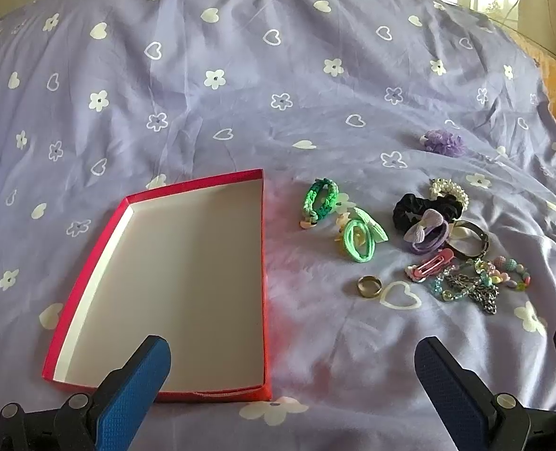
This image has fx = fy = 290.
[INFO] depth difference (point (331, 20) farther than point (248, 233)): 0.177 m
[INFO] range to point (270, 186): 0.390 m
[INFO] deeper object, point (306, 266) vs point (425, 79): point (425, 79)
[INFO] point (483, 95) z-depth: 0.526 m
[INFO] point (425, 79) distance from point (270, 186): 0.446 m
